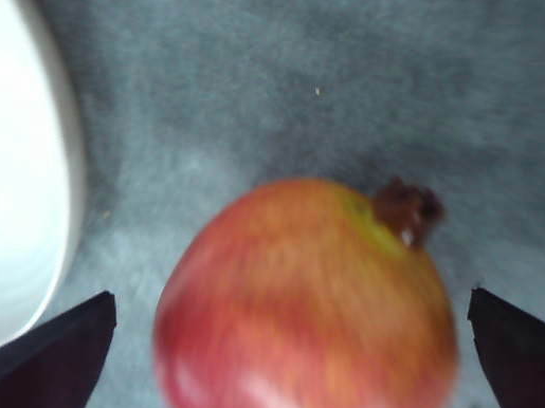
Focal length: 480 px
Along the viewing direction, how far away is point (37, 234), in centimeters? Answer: 21.1 cm
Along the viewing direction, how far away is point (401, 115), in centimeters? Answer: 14.4 cm
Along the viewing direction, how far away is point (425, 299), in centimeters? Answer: 10.6 cm
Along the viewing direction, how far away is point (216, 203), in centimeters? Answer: 17.8 cm
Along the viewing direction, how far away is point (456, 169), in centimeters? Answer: 14.3 cm
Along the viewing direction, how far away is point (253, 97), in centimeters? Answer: 16.0 cm
